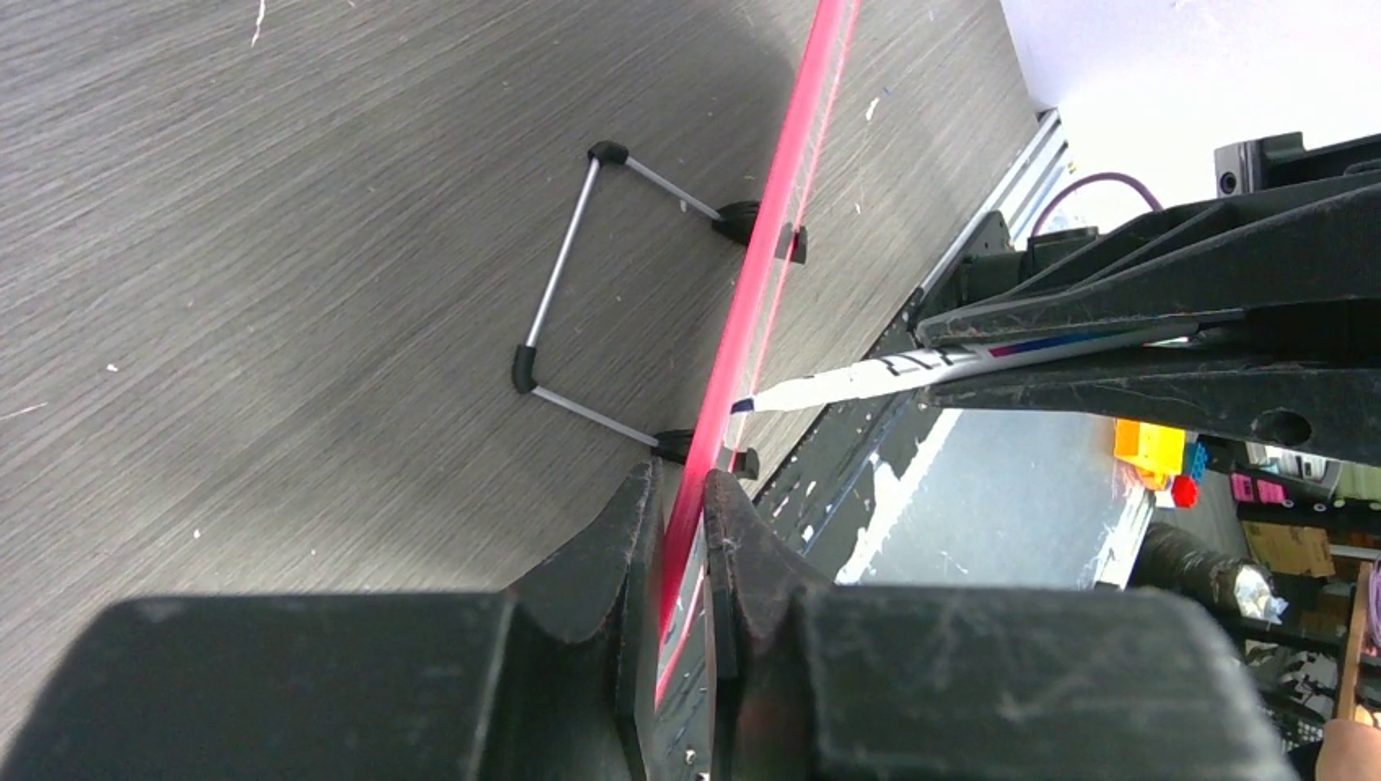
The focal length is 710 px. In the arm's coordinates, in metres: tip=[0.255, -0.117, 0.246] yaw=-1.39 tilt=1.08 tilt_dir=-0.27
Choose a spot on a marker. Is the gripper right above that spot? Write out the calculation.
Marker: pixel (899, 373)
Going straight down, the gripper lands at: (370, 451)
Error right in the picture ~ 0.068 m
Error up in the picture ~ 0.025 m
Picture right, in the arm's axes = (cos(yaw), sin(yaw)) = (cos(-1.39), sin(-1.39)) = (0.180, -0.984)
Picture up, in the arm's axes = (-sin(yaw), cos(yaw)) = (0.984, 0.180)
Move = error right * picture right + error up * picture up = 0.068 * (0.180, -0.984) + 0.025 * (0.984, 0.180) = (0.037, -0.062) m
Target = tip + move = (0.255, -0.117) + (0.037, -0.062) = (0.292, -0.179) m
Length of the move = sqrt(0.037**2 + (-0.062)**2) = 0.072 m
Lined up (within 0.02 m)? 0.072 >= 0.02, so no
